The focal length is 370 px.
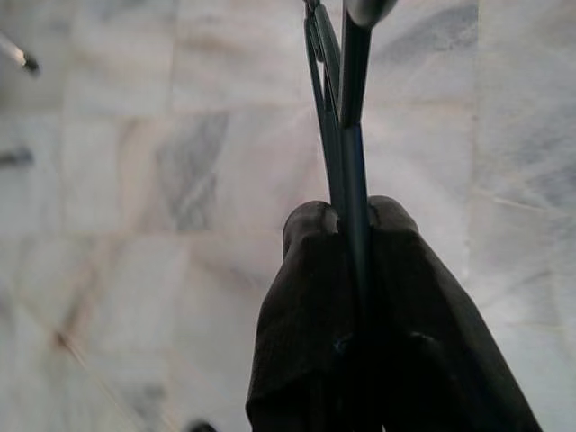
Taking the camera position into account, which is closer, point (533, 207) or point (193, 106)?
point (533, 207)

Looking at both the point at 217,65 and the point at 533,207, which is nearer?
the point at 533,207

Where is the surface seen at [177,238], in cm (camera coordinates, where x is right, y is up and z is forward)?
(-22.8, -5.0, 73.8)

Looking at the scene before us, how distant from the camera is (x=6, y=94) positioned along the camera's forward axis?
865mm

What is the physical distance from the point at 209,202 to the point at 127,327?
0.310 m

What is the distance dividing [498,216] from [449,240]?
0.087 metres

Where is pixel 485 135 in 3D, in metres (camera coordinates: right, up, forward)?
(0.342, 0.136, 0.625)

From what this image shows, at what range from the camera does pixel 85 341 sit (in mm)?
757

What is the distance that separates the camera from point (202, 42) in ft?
2.601

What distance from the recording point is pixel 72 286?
2.535 feet

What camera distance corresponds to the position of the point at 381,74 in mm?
695

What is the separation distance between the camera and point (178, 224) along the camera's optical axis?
0.741 metres

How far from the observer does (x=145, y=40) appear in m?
0.816

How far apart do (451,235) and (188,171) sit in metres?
0.519

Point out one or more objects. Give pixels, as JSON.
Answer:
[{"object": "thin dark hanger", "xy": [342, 118]}]

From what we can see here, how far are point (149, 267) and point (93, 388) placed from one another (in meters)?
0.276

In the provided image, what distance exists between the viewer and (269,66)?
0.763 meters
